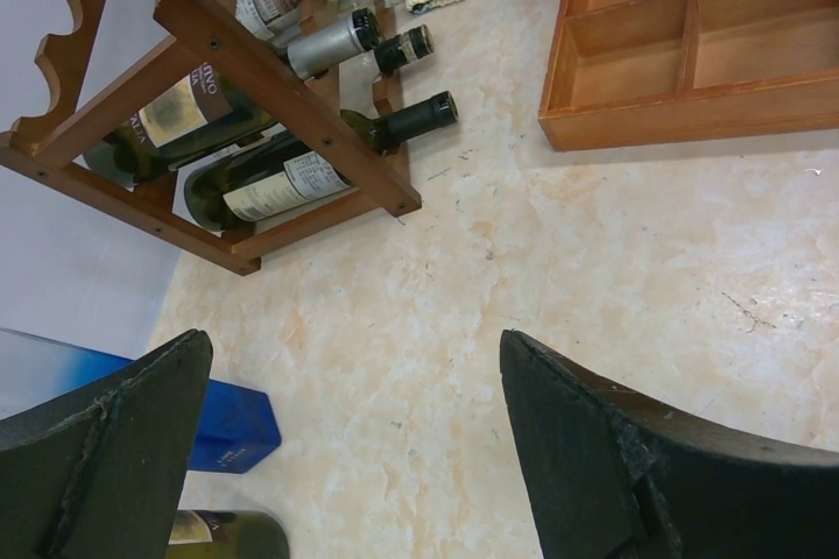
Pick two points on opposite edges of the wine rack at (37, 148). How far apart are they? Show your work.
Real size ≈ 34.7 cm
Opposite edges: (39, 46), (402, 215)
Apparent size = √((402 - 39)² + (215 - 46)²) = 400 px
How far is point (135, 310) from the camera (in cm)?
65.5
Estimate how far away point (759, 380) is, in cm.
28.1
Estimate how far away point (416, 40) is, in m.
0.49
